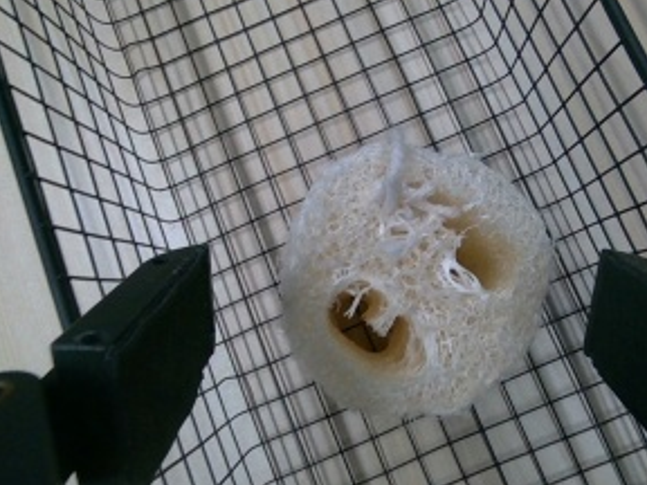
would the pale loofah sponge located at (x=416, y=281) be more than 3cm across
yes
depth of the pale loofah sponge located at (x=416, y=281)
0.106m
